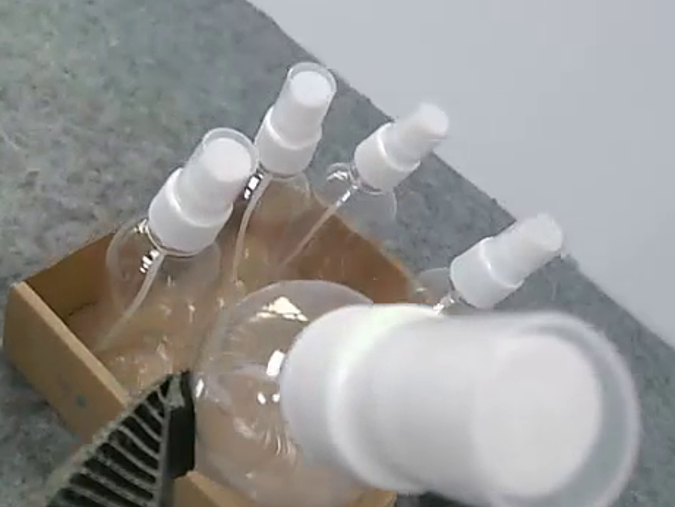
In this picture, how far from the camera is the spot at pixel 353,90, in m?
Looks like 0.527 m.
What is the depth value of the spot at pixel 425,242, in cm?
Maybe 44.2 cm.
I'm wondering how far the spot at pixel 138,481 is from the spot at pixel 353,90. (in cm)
It comes to 46.3 cm.
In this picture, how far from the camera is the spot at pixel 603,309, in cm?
It's about 46.9 cm away.
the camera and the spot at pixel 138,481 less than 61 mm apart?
no
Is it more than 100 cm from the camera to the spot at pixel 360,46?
no
